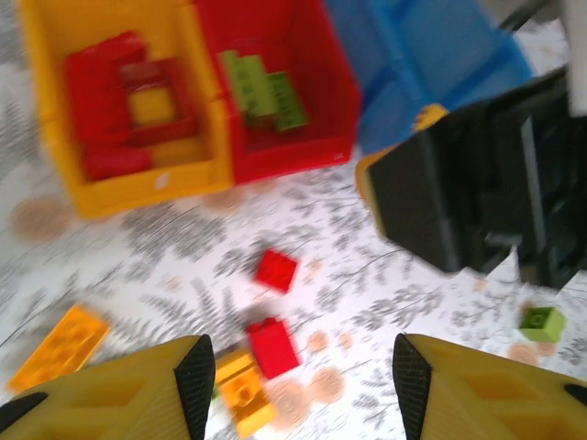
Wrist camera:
Is pulling the long lime green brick at <543, 324> to the right in the photo a way to move it away from the red lego at <270, 339>?
[A] yes
[B] no
Answer: A
After a vertical cut through the gripper's center, which piece, right or left, should I keep to get rid of the long lime green brick at <543, 324>?
[A] left
[B] right
Answer: A
